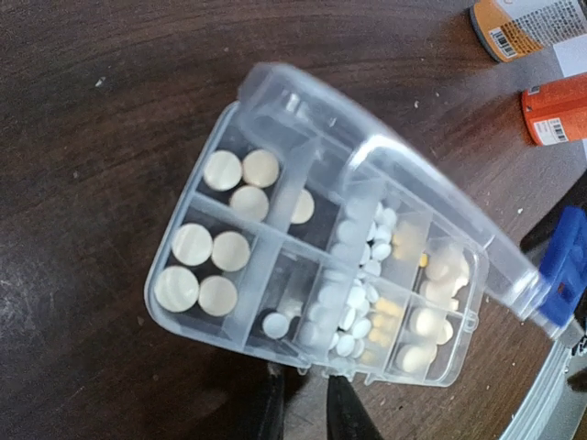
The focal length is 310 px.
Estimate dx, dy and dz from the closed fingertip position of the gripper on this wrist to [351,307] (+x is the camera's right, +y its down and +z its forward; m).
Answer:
(0.015, -0.028, 0.001)

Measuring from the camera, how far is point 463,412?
0.501 ft

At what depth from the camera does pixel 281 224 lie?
0.085 meters

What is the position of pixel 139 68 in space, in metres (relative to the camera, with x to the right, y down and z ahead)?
(-0.049, -0.049, 0.077)

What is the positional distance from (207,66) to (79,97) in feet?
0.137

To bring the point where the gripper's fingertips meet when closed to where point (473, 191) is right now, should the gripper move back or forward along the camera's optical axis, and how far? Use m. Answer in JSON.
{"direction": "forward", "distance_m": 0.060}

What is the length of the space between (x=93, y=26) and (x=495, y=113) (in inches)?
8.94

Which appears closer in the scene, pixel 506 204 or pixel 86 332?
pixel 86 332

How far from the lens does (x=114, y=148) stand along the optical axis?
0.074 m

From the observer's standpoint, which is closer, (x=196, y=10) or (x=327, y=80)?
(x=196, y=10)

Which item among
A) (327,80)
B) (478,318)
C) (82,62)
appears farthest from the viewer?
(478,318)

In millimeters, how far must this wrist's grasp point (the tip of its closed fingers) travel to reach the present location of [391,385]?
51

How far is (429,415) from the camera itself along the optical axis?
0.136m

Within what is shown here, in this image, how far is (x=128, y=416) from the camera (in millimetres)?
73

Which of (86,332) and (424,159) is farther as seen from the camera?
(424,159)

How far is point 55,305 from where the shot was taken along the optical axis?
65 mm

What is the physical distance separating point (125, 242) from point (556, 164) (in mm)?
366

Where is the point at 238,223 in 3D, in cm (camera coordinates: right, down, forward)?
(-1.7, -0.2, 8.4)

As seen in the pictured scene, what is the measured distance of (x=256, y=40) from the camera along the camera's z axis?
95 millimetres

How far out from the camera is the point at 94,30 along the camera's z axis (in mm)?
69

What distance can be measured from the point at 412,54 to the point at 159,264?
14.8 cm

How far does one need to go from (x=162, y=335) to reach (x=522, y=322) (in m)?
0.240

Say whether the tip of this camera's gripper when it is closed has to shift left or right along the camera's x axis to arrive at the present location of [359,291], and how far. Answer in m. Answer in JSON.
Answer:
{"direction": "right", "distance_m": 0.017}

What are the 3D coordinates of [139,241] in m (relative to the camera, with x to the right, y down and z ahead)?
(-0.045, 0.003, 0.078)

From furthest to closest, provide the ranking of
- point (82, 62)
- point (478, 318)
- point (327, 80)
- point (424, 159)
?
point (478, 318)
point (424, 159)
point (327, 80)
point (82, 62)

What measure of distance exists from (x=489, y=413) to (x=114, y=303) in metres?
0.244

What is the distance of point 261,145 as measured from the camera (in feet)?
0.289
